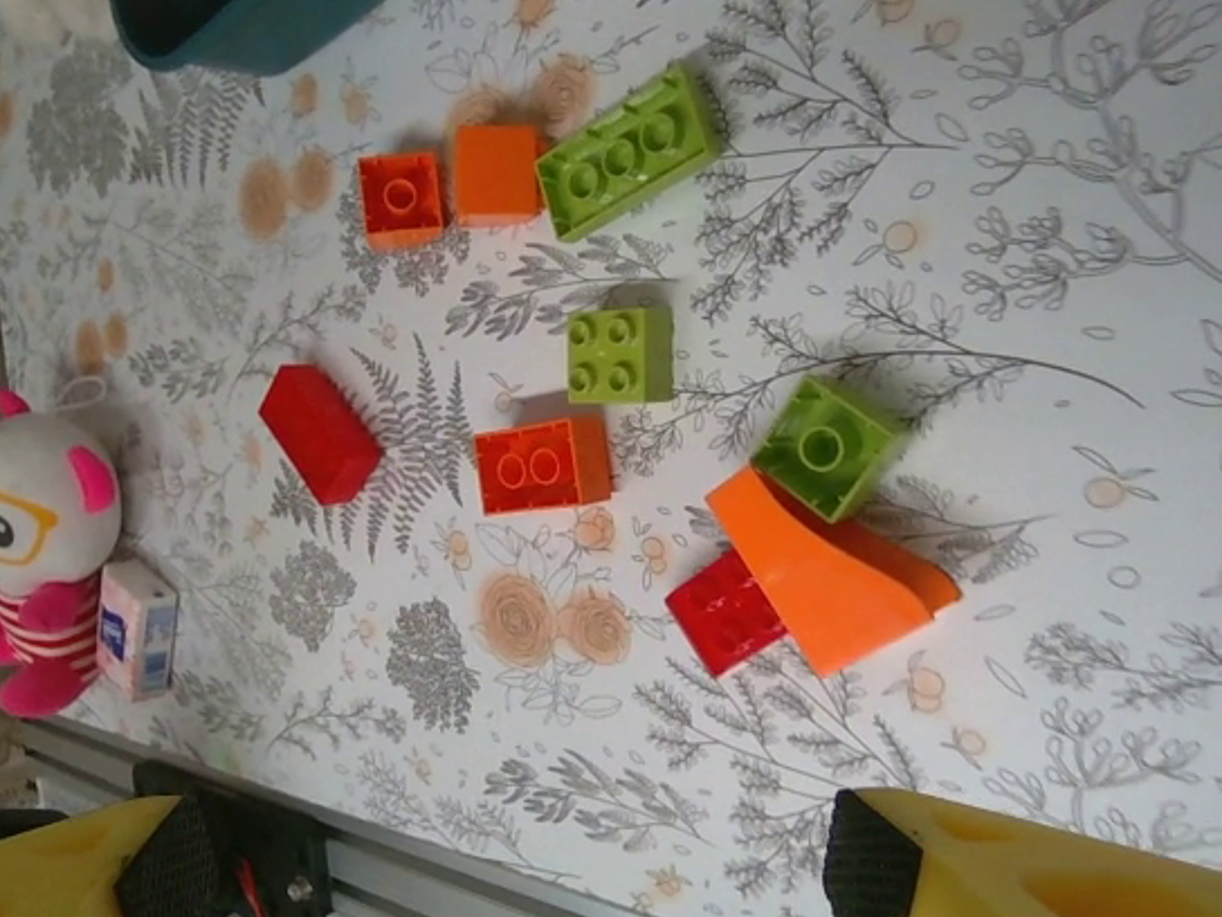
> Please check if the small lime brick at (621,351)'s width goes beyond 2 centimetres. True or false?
true
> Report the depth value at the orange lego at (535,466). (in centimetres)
I'd say 32.3 centimetres.
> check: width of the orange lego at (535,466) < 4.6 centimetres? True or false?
true
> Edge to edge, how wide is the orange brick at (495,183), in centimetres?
About 2.9 centimetres, judging by the image.
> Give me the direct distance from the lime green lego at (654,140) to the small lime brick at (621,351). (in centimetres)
Around 7.1 centimetres, point to point.
